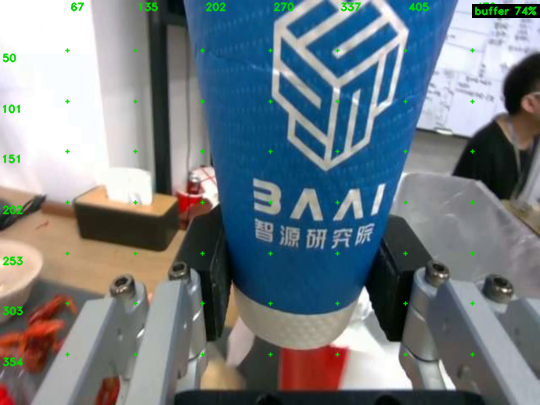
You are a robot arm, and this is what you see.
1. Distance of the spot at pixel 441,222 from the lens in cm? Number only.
35.5
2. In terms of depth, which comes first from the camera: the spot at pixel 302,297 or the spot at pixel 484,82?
spot at pixel 302,297
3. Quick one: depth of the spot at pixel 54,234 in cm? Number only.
68.9
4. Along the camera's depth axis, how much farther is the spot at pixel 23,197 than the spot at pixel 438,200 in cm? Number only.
44.9
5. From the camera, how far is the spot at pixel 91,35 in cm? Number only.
65.5
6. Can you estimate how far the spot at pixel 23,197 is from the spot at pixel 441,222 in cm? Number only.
104.6
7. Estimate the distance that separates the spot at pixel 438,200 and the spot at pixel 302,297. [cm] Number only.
32.8
